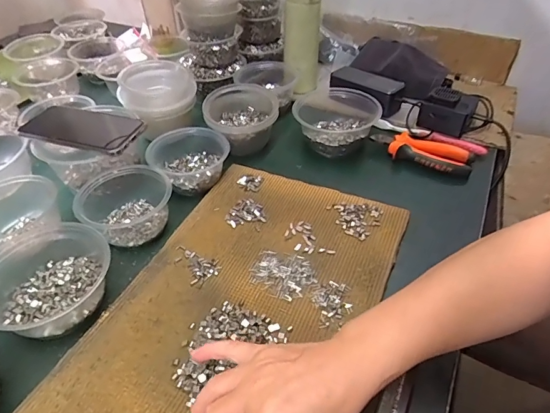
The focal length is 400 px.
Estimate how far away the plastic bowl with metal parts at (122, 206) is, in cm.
51.5
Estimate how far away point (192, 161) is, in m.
0.561
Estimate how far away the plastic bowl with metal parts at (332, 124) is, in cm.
66.9
